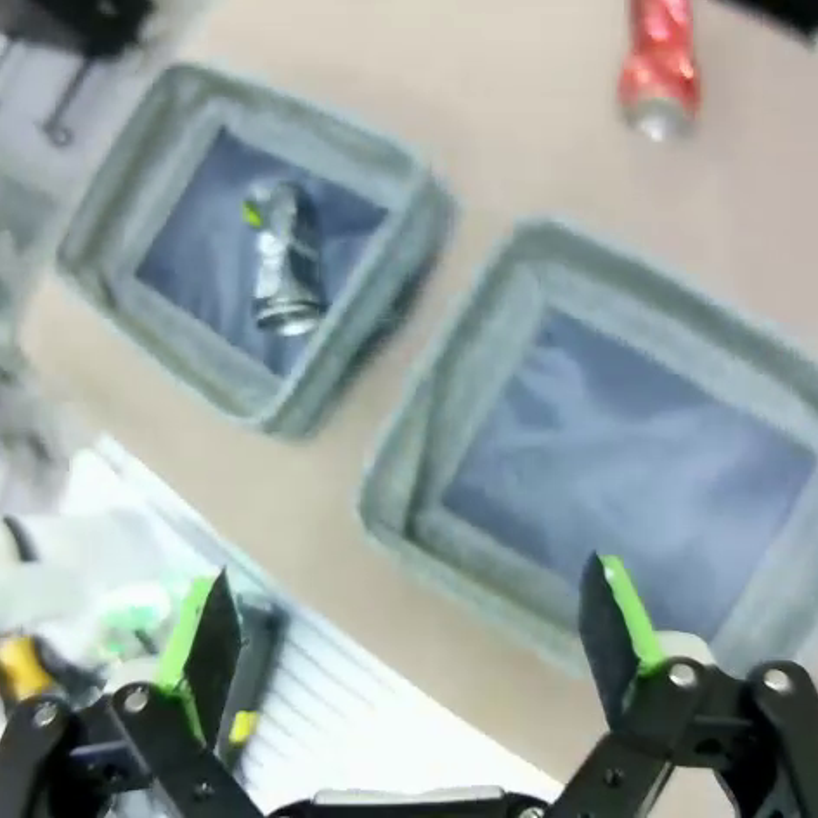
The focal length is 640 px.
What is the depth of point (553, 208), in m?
0.429
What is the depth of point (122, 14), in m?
1.683
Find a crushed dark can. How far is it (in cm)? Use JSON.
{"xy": [292, 305], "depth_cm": 44.8}
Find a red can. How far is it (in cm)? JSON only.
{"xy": [661, 94], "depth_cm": 36.3}
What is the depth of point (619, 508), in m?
0.389
